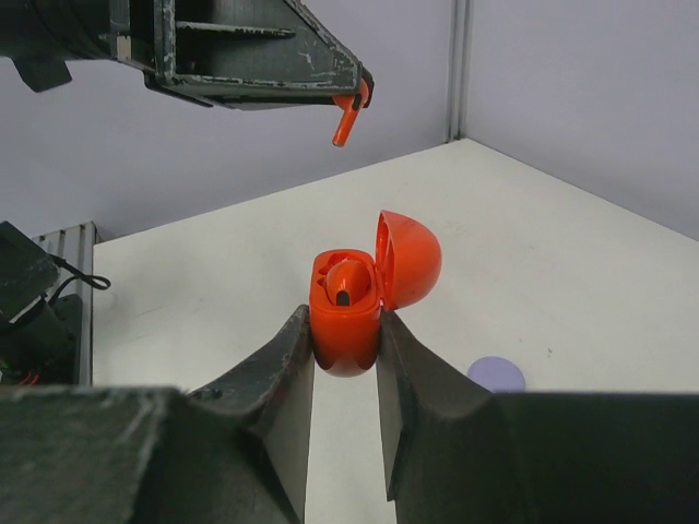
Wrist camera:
camera distance: the spot at [215, 361] less than the spot at [507, 86]? Yes or no?
=> yes
At what distance from the camera does the spot at [52, 165] appear? A rough figure will do.
=> 25 in
please estimate depth for the spot at [64, 190]
A rough figure will do.
=> 26 in
Could you check which is nearer to the camera, the spot at [579, 388] or the spot at [170, 185]?
=> the spot at [579, 388]
